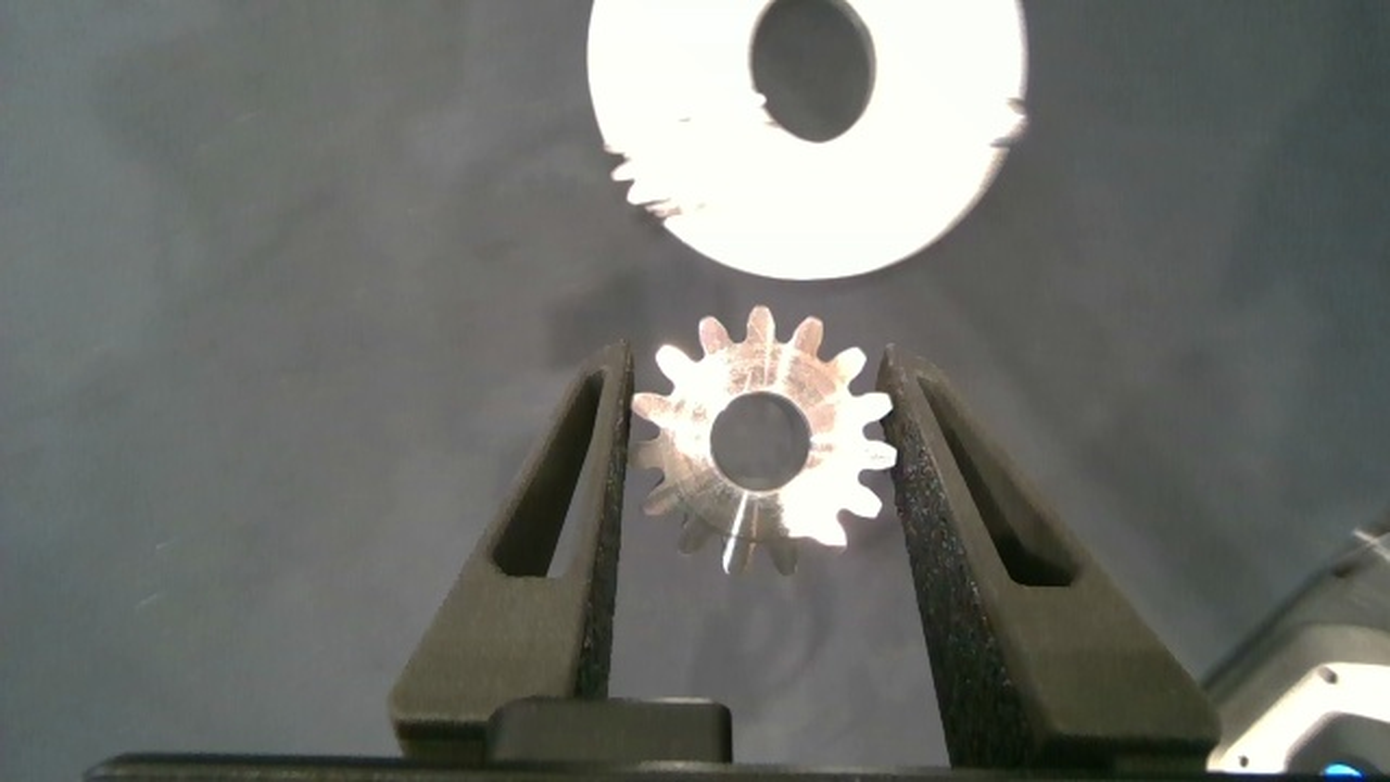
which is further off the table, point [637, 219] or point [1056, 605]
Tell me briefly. Point [1056, 605] is higher.
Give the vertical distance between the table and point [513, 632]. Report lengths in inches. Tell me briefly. Its height is 6.8 in.
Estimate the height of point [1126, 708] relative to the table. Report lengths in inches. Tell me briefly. It's 7.3 in up.
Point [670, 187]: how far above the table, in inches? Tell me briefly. Its height is 1.2 in.
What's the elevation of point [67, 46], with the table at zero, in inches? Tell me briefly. It's 0.0 in up.
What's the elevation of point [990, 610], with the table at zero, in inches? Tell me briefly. Its height is 6.9 in.
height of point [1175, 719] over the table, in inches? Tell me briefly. Its height is 7.4 in.
